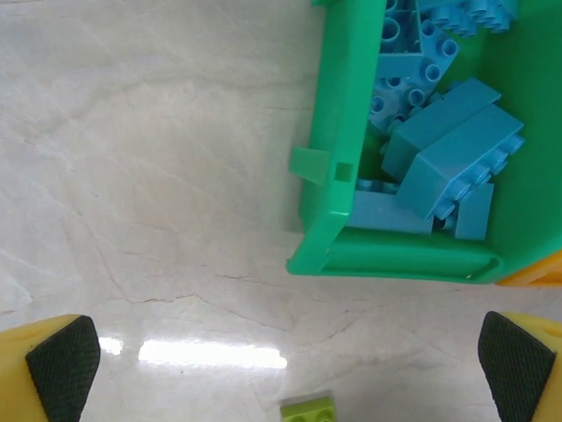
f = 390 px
To line the tool tip up with the lime green lego at x=318, y=406, do you move up or down in the image?
[a] up
[b] down
b
Where is the green container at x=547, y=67 left-right relative to the gripper fingers, and how far?
[a] right: 0.127 m
[b] left: 0.127 m
a
how far to the blue lego at x=444, y=175 from the fingertips
[a] 0.110 m
[b] 0.076 m
a
Is the lime green lego at x=318, y=406 left or right of the robot hand?
[a] right
[b] left
a
How far forward along the gripper's axis does the green container sit relative to the gripper's fingertips?
[a] 0.034 m
[b] 0.065 m
[c] 0.126 m
[d] 0.241 m
c
